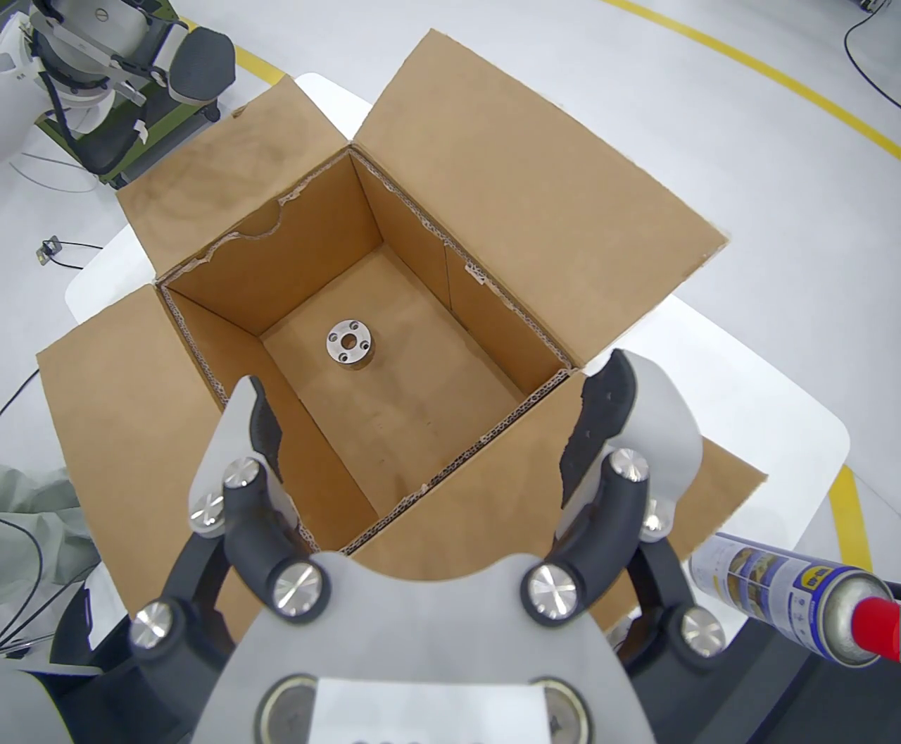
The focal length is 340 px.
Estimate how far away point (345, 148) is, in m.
0.32
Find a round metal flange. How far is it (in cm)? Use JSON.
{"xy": [348, 342], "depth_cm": 41.7}
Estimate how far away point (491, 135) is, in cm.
25.6
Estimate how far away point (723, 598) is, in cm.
28.0
